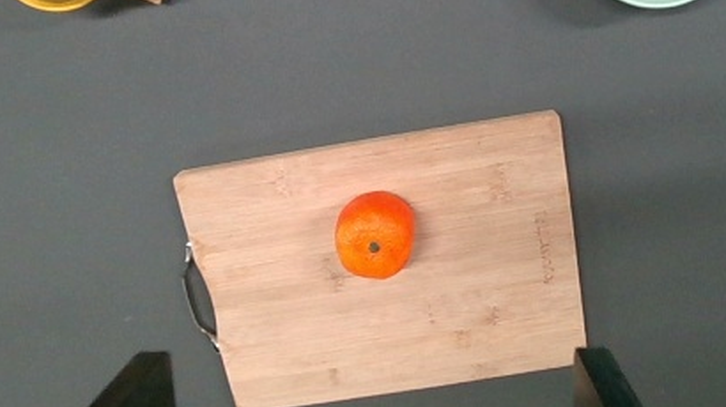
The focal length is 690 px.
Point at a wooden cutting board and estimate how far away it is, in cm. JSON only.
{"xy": [482, 303], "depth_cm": 61.4}
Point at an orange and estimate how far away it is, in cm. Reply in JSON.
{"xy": [376, 220], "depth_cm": 54.0}
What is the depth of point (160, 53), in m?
0.57
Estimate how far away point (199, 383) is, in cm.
64.6
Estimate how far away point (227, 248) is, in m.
0.60
